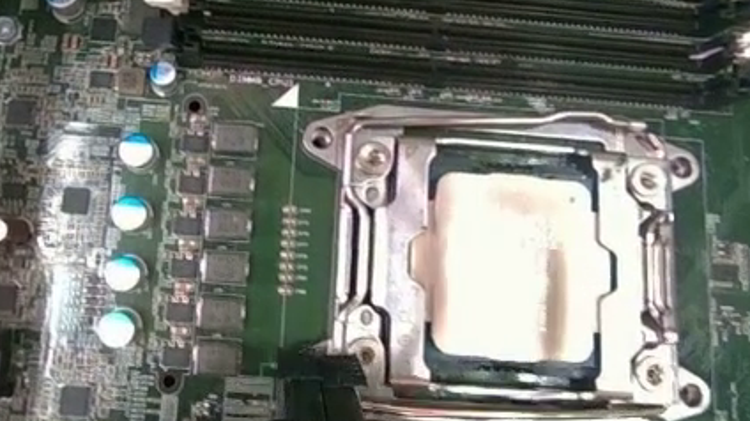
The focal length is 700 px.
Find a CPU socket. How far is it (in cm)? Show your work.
Pixel: (508, 241)
Opposite edges: (334, 263), (673, 275)
Size in the image = sqrt((673 - 334)^2 + (275 - 263)^2) = 339 px
Real size: about 8.4 cm
Depth = focal length * real size / size in the image = 700 * 8.4 / 339 = 17.3 cm
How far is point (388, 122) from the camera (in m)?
0.176
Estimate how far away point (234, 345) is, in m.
0.162
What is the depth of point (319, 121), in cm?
17.8
